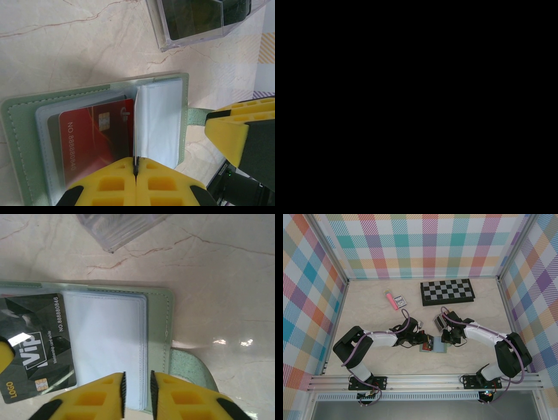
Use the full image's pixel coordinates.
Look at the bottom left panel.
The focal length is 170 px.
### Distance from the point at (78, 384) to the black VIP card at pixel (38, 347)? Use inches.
approximately 2.0 in

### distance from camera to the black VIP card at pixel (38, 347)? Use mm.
approximately 127 mm

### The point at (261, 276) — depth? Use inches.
approximately 3.4 in

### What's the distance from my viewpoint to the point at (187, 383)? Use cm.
approximately 7.5 cm

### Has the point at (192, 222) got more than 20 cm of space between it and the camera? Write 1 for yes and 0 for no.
0

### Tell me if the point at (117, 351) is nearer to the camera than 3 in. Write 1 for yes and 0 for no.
0

